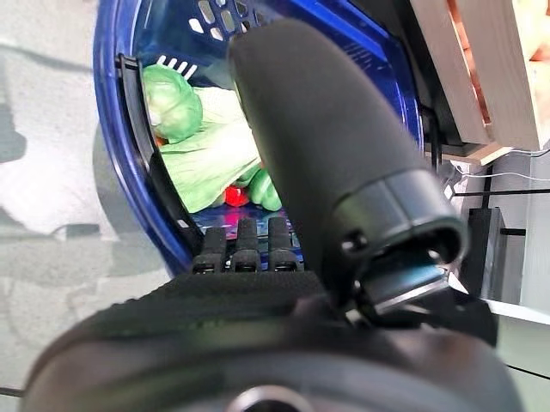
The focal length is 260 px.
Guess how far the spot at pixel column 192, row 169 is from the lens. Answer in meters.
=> Around 0.398m.
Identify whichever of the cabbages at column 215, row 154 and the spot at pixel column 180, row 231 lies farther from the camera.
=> The cabbages at column 215, row 154, by depth.
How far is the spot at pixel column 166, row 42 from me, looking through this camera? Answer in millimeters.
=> Maybe 331mm.
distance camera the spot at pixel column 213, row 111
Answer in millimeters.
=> I'd say 426mm.
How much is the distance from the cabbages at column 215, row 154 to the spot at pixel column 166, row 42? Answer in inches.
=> 6.2in or so.
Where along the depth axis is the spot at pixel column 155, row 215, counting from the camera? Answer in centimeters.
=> Roughly 18.0cm from the viewpoint.
